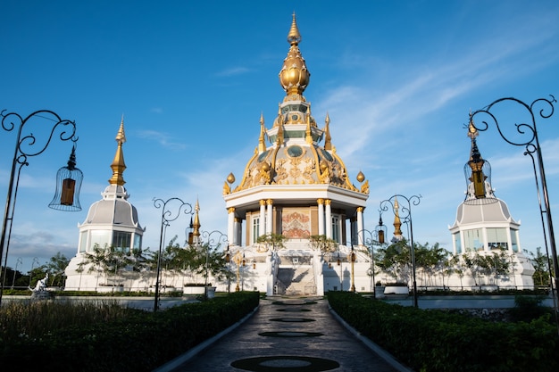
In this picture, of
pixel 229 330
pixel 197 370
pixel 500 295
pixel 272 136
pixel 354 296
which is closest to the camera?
pixel 197 370

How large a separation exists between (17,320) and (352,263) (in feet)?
107

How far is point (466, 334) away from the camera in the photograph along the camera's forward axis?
23.6ft

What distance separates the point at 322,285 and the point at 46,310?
92.1ft

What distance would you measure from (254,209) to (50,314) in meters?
47.9

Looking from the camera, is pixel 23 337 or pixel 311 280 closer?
pixel 23 337

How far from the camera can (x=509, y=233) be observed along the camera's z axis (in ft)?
156

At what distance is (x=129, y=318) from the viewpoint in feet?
32.9

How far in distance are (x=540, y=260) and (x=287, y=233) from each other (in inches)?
1112

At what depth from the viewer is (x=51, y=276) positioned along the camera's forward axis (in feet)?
175

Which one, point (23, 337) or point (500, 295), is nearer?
point (23, 337)

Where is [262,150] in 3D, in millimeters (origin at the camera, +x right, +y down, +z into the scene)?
(-2366, -4853, 62875)

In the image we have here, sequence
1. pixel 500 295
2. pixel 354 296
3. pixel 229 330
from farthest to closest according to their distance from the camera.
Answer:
pixel 500 295 > pixel 354 296 > pixel 229 330

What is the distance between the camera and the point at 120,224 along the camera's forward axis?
50.8 m

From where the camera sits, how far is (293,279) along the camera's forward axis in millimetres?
41344

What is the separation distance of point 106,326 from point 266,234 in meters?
41.0

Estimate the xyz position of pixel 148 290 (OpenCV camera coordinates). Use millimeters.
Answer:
(-12261, 9792, 43375)

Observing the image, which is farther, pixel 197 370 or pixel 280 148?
pixel 280 148

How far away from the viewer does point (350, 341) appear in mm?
14047

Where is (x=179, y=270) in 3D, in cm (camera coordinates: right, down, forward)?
(-961, 819, 4469)

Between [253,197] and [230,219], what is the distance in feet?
17.6

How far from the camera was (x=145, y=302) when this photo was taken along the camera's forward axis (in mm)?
27625

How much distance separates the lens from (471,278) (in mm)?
44094
